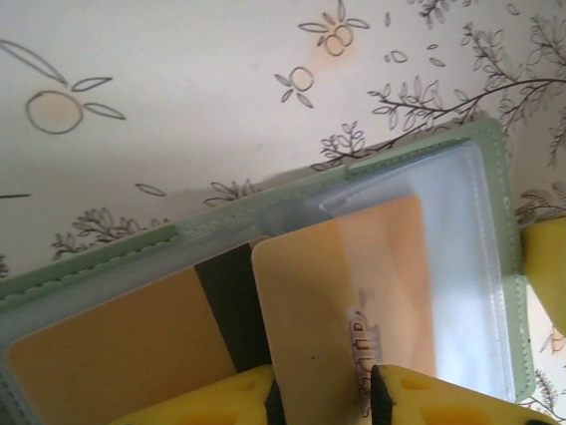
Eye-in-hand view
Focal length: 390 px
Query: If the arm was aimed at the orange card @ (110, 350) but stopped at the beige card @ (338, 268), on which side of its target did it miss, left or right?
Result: right
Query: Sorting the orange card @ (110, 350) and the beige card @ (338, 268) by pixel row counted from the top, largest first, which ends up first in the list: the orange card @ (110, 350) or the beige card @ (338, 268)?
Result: the orange card
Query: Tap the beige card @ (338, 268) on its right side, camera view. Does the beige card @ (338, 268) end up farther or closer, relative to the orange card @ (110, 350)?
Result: closer
